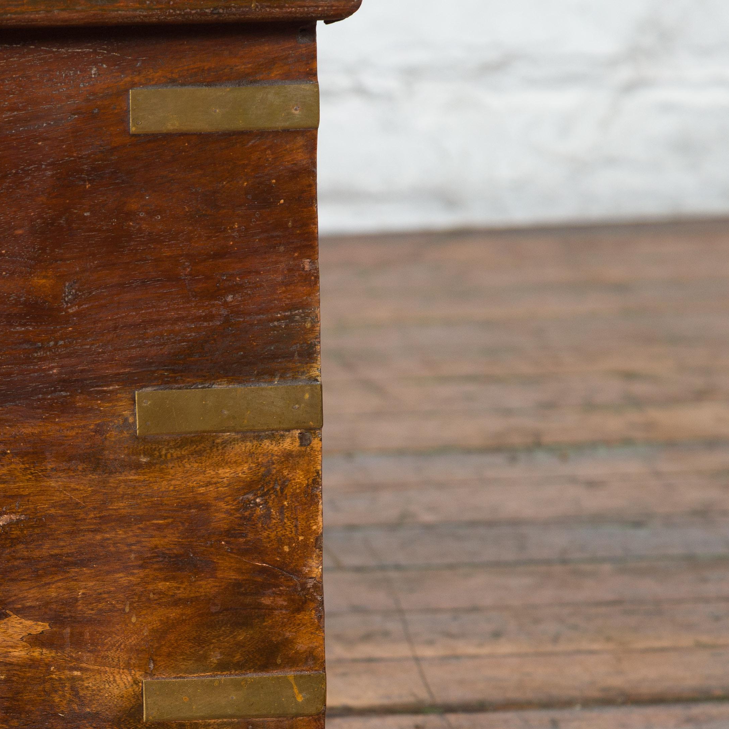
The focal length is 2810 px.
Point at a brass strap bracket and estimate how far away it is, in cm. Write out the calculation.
Pixel: (223, 107)
Edge pixels: (130, 109), (315, 106)
Apparent size = √((315 - 130)² + (109 - 106)²) = 185 px
Actual size ≈ 7.7 cm
Depth = focal length · actual size / apparent size = 2810 · 7.7 / 185 = 117.0 cm
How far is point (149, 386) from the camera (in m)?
1.211
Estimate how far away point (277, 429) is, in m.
1.218
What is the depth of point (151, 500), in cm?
122.6
